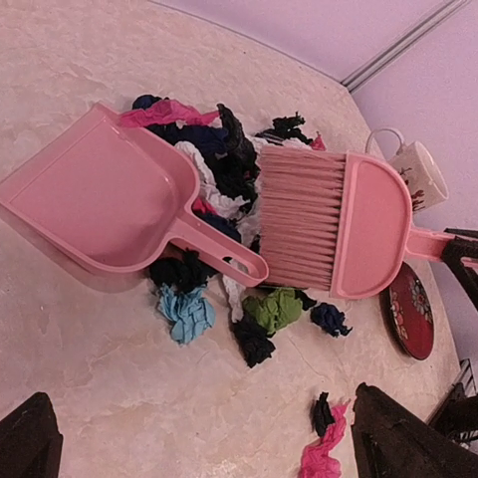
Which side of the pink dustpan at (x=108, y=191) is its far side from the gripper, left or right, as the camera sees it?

left

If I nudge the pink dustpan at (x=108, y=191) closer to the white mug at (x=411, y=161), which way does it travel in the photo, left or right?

right

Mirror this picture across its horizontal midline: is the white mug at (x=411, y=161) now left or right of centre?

right

